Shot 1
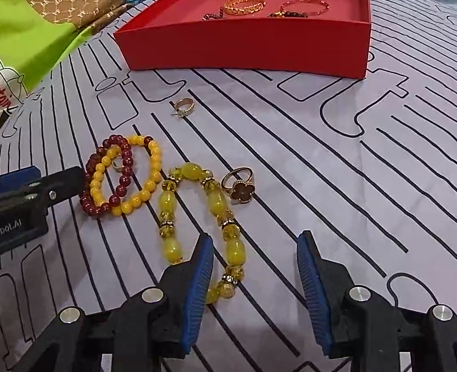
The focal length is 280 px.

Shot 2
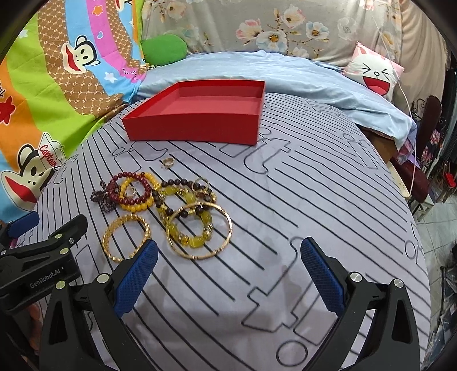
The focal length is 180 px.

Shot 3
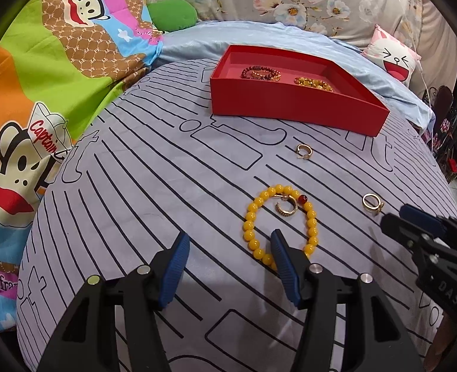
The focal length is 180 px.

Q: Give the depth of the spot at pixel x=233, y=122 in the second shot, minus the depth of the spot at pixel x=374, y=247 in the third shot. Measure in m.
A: 0.123 metres
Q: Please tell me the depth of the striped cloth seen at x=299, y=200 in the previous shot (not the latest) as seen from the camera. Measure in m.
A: ~0.189 metres
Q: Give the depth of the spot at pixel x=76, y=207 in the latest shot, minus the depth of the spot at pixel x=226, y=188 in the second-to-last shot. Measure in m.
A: -0.070 metres
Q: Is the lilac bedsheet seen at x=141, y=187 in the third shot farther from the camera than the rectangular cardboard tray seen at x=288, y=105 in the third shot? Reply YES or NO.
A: NO
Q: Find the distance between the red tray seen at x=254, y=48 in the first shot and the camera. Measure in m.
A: ~0.210 metres
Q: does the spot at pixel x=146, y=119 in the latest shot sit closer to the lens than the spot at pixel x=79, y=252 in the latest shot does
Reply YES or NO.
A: NO
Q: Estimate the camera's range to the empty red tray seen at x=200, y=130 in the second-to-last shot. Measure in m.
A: ~0.254 metres
